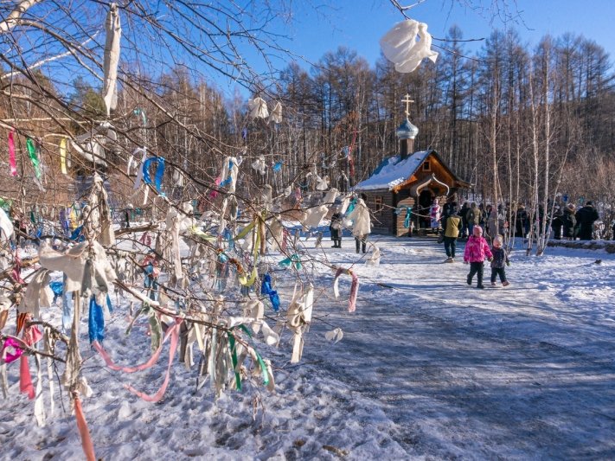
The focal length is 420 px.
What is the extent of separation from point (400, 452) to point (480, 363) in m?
1.97

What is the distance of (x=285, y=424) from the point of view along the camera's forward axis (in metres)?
3.48

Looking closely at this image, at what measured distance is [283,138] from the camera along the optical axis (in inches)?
156

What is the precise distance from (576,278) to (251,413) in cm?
841

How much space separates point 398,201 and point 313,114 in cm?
1627

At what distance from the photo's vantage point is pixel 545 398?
3762 mm

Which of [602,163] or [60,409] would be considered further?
[602,163]

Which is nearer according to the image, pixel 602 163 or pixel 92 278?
pixel 92 278

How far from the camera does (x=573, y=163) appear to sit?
73.4ft

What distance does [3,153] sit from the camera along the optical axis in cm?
378

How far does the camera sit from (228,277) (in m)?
3.54

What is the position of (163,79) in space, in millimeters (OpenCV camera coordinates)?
(-1015, -1065, 3007)

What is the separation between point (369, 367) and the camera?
15.0 ft

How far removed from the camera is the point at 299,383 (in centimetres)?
421

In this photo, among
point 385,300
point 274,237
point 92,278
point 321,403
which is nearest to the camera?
point 92,278

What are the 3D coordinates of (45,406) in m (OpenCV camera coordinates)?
(-2.35, 1.58, 3.87)

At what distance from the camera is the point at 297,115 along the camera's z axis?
11.0ft

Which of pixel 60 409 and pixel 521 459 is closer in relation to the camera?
pixel 521 459

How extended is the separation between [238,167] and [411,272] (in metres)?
7.97

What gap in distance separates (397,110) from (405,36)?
1728 centimetres

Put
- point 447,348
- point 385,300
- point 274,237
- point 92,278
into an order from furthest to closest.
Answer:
point 385,300 > point 447,348 > point 274,237 > point 92,278

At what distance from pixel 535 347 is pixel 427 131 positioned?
34070 mm

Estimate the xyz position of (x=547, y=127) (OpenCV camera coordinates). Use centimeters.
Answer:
(687, -294, 1190)
